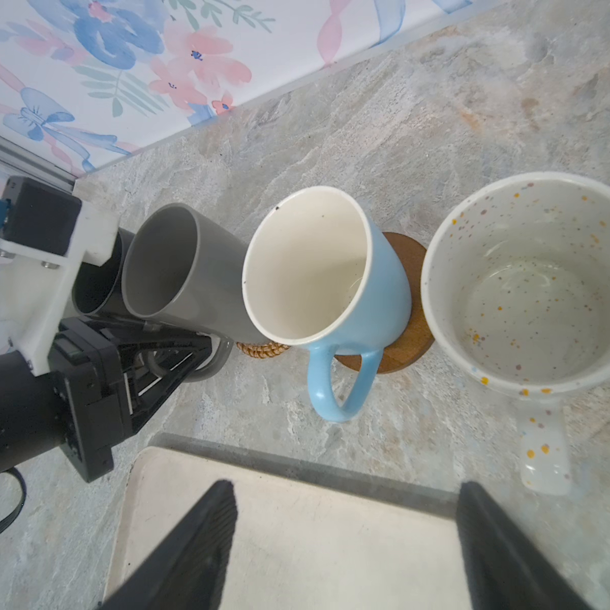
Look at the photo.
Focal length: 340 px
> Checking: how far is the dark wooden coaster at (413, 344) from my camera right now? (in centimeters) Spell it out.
twenty-five centimetres
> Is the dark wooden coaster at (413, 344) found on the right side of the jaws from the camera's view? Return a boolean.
true
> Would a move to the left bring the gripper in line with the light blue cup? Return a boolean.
true
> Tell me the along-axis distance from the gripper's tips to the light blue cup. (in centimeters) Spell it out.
seventeen centimetres
